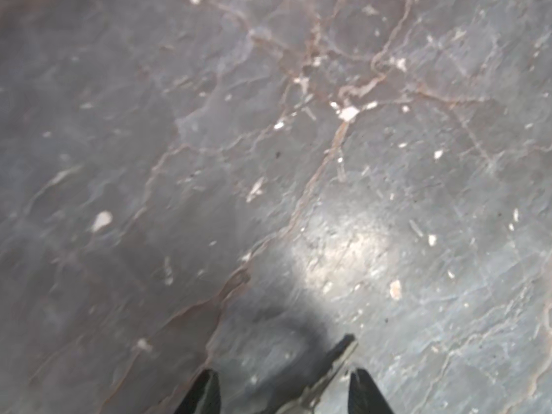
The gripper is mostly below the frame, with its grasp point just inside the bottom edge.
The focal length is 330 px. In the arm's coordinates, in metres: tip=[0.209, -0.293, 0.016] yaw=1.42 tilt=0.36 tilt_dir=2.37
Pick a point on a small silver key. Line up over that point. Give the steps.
Small silver key: pixel (316, 385)
Spot straight below the gripper: (272, 371)
Error right in the image ≈ 0.014 m
Error up in the image ≈ -0.007 m
Image right, in the arm's axes = (cos(yaw), sin(yaw)) = (cos(1.42), sin(1.42)) = (0.150, 0.989)
Image up, in the arm's axes = (-sin(yaw), cos(yaw)) = (-0.989, 0.150)
Move = error right × image right + error up × image up = 0.014 × (0.150, 0.989) + (-0.007) × (-0.989, 0.150) = (0.009, 0.013) m
New position = tip + move = (0.209, -0.293) + (0.009, 0.013) = (0.218, -0.280) m
Length of the move = √(0.009² + 0.013²) = 0.016 m
Lined up to begin with (within 0.02 m)? 0.016 < 0.02, so yes
